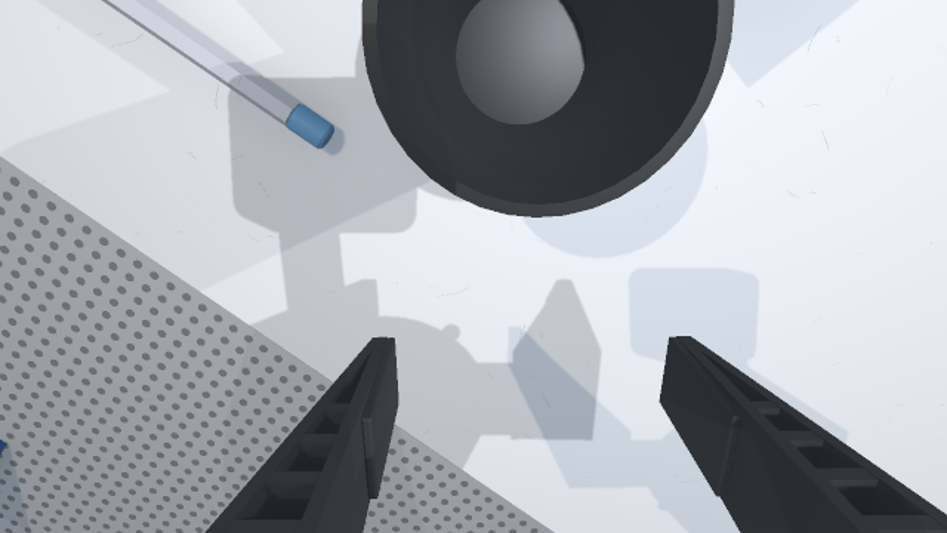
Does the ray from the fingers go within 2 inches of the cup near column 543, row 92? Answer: no
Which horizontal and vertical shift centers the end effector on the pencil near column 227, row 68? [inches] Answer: left: 3.9, up: 2.7
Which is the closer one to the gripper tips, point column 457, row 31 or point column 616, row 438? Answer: point column 457, row 31
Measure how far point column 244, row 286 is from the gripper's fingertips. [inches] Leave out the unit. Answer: 5.8
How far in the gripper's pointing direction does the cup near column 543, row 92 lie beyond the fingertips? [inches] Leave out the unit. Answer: 3.4
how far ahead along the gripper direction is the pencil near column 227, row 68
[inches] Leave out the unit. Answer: 3.3
